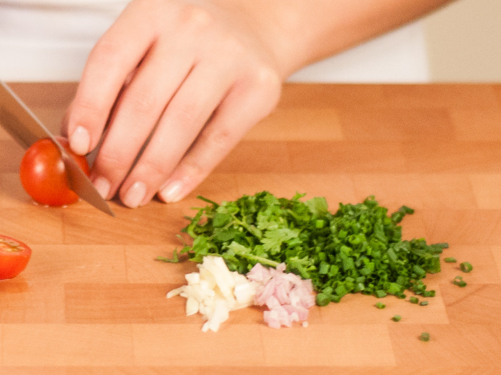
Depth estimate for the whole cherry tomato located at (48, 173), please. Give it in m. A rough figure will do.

It's roughly 0.80 meters from the lens.

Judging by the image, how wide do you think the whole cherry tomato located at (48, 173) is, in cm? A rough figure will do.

I'd put it at 3 centimeters.

